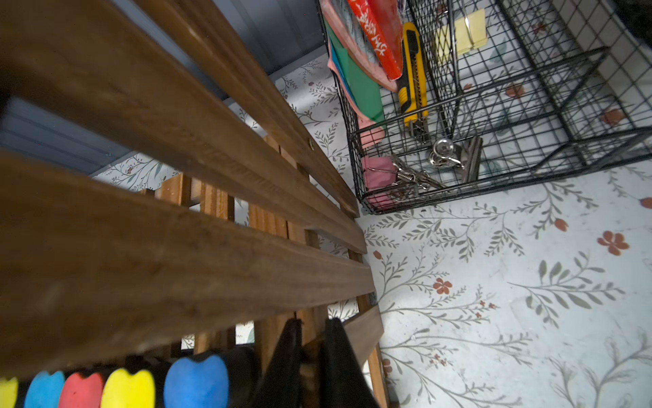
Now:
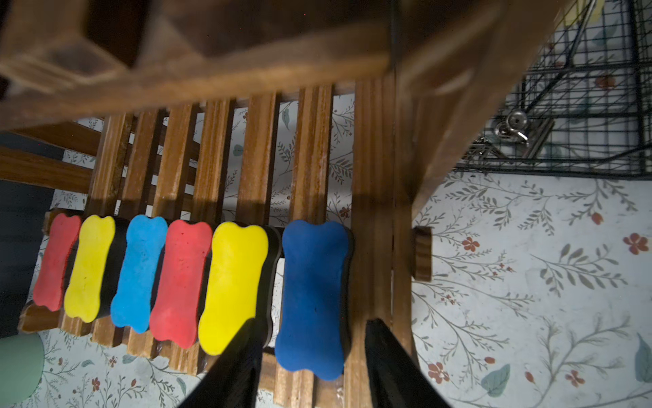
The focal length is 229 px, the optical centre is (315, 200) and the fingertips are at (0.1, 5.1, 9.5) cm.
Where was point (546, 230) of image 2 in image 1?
[515, 251]
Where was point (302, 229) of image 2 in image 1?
[184, 370]
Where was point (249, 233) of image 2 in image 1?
[136, 382]
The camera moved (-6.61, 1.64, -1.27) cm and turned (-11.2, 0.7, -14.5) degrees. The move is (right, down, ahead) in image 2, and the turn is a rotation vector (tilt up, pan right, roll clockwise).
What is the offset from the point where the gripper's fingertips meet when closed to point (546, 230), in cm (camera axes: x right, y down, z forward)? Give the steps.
Same point in image 1: (515, 251)
Lens distortion: small
Corrected for the turn = (515, 251) rotated by (11.2, -0.7, 14.5) degrees = (489, 251)
Disparity in x = 489 − 546 = -57 px
Pixels from centre = 489 − 315 = 174 px
Depth = (focal length × move right − pixels from centre × move ahead) / disparity = (229 × (-6.61) − 174 × (-1.27)) / (-57) = (-1513.69 − (-220.98)) / (-57) = -1292.71 / (-57) = 22.7 cm
Right of the camera ≈ 23.0 cm
Down from the camera ≈ 2.8 cm
Offset = (right, down, depth) − fingertips = (23.0, 2.8, 22.7) − (0.1, 5.1, 9.5) = (22.9, -2.3, 13.2) cm
If I closed now, would that point be between the fingertips? no
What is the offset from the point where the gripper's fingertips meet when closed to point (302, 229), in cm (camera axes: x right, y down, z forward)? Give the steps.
Same point in image 1: (184, 370)
Lens distortion: small
Corrected for the turn = (184, 370) rotated by (11.2, -0.7, 14.5) degrees = (164, 277)
Disparity in x = 164 − 302 = -138 px
Pixels from centre = 164 − 315 = -151 px
Depth = (focal length × move right − pixels from centre × move ahead) / disparity = (229 × (-6.61) − (-151) × (-1.27)) / (-138) = (-1513.69 − 191.77) / (-138) = -1705.46 / (-138) = 12.4 cm
Right of the camera = (x − centre x) × depth / focal length = (302 − 315) × 12.4 / 229 = -0.7 cm
Down from the camera = (y − centre y) × depth / focal length = (229 − 200) × 12.4 / 229 = 1.6 cm
Offset = (right, down, depth) − fingertips = (-0.7, 1.6, 12.4) − (0.1, 5.1, 9.5) = (-0.8, -3.5, 2.9) cm
If I closed now, would that point be between the fingertips? no
